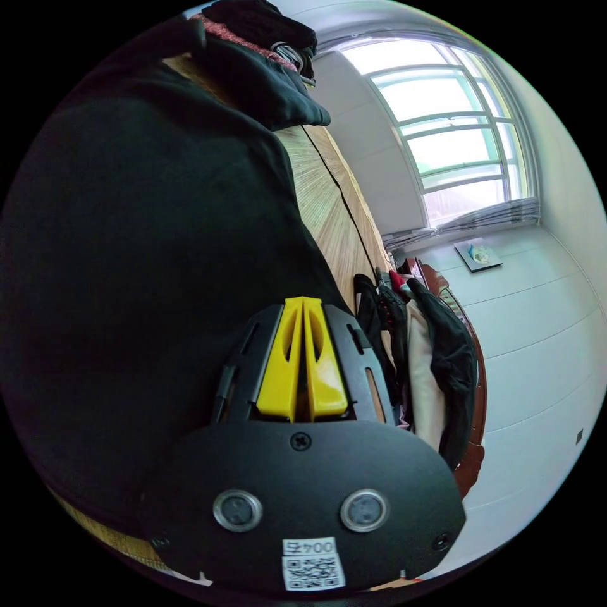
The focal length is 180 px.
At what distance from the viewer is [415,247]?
2.386 meters

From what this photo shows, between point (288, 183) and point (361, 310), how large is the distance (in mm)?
287

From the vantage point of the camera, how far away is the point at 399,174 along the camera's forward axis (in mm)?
1606

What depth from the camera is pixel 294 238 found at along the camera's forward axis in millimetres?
182

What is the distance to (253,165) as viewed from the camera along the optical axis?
12.9 centimetres

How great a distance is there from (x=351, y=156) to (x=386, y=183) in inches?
21.83

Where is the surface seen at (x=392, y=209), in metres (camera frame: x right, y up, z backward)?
(1.175, 1.334, -1.993)

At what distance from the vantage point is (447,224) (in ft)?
6.396

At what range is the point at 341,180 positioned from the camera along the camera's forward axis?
0.620 meters

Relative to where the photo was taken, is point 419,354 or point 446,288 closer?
point 419,354

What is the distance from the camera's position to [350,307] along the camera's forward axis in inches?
14.04

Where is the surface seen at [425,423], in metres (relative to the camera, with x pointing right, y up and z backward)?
(0.311, -0.295, -0.336)

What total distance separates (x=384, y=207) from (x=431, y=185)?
0.760m

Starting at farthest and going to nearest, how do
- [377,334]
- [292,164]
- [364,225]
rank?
[364,225] > [377,334] > [292,164]

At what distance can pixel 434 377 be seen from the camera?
420 mm

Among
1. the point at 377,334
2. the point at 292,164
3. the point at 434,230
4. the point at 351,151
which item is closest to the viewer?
the point at 292,164

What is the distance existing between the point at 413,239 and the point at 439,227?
481 millimetres

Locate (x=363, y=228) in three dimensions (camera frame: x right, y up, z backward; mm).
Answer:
(282, 389, -779)

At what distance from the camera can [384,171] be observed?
1.613m

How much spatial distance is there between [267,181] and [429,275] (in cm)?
236.4

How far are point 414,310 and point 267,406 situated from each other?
649 millimetres

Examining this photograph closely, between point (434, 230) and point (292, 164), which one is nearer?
point (292, 164)

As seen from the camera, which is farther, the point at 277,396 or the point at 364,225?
the point at 364,225
